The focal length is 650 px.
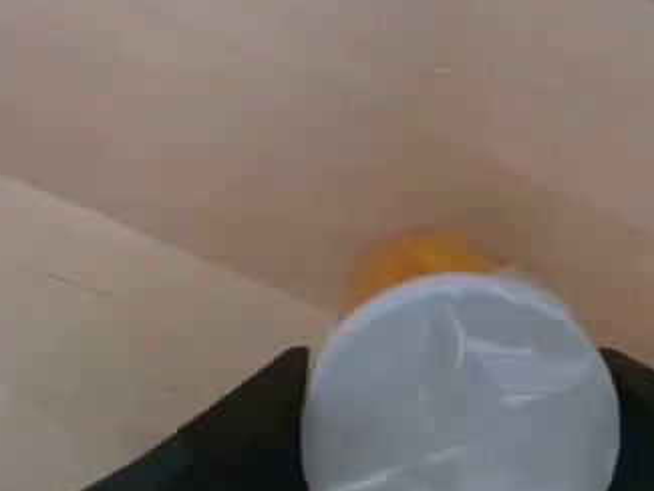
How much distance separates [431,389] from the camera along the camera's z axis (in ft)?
0.282

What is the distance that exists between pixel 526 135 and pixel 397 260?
0.137 ft

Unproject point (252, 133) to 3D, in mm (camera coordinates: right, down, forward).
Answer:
(-16, -26, 153)

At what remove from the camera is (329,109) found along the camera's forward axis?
15.1 cm

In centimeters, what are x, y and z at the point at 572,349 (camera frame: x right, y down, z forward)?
(3.3, 1.4, 8.4)

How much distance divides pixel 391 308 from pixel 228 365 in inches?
3.40

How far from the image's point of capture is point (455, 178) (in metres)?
0.150

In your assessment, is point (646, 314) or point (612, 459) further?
point (646, 314)

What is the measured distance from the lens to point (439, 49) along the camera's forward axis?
0.145m

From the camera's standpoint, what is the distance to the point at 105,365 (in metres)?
0.167

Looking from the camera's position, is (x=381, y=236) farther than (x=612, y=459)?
Yes

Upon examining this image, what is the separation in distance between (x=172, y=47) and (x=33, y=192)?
48mm

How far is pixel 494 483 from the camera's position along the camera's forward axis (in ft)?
0.284

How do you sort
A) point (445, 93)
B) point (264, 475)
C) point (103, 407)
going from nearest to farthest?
point (264, 475), point (445, 93), point (103, 407)

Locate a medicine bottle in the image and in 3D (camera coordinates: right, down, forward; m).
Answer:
(461, 429), at (0.018, 0.025, 0.086)

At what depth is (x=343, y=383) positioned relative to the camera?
0.287ft

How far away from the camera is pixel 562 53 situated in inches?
5.60

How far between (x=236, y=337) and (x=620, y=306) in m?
0.094
